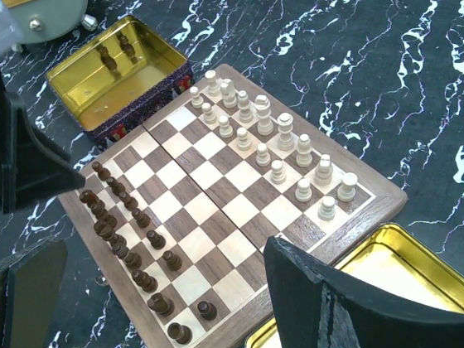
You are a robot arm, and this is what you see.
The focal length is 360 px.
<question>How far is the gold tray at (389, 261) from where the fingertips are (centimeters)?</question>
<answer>Estimated at 27.5 centimeters.</answer>
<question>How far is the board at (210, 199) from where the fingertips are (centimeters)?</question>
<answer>Estimated at 25.2 centimeters.</answer>
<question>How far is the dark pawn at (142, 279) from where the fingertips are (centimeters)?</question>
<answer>Estimated at 20.2 centimeters.</answer>
